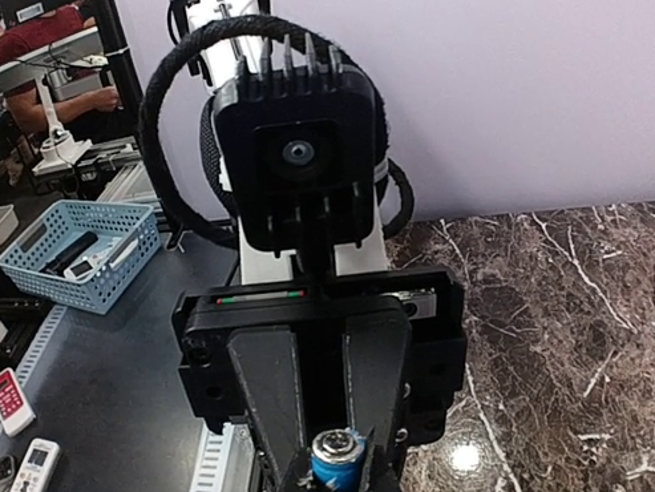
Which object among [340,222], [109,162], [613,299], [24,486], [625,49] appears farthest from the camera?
[109,162]

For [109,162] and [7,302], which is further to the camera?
[109,162]

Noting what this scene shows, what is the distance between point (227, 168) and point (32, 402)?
65.9 cm

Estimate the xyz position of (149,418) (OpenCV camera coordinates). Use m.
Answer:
(-0.225, 0.218, 0.519)

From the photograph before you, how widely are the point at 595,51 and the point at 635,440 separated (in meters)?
0.574

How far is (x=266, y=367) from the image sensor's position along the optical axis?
0.410 ft

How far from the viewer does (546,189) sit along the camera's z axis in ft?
2.498

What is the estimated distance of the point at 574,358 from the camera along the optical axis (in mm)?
492

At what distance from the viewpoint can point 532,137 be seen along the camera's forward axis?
2.303ft

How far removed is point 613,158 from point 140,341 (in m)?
0.860

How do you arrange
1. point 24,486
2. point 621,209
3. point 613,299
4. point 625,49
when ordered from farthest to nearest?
point 621,209
point 625,49
point 613,299
point 24,486

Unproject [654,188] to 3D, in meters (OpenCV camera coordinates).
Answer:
(0.650, -0.111, 0.740)

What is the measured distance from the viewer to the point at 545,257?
0.639 metres

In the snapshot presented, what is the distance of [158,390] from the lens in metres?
0.555

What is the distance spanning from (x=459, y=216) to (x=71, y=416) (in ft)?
2.342

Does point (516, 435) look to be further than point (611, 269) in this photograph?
No

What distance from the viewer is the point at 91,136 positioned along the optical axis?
1.241m

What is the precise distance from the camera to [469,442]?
17.35 inches

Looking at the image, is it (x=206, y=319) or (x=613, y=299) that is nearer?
(x=206, y=319)

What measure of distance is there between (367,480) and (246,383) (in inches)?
2.09

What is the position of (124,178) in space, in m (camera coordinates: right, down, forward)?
(-0.513, -0.166, 1.063)

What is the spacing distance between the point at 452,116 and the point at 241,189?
25.60 inches

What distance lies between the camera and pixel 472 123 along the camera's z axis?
2.276 feet
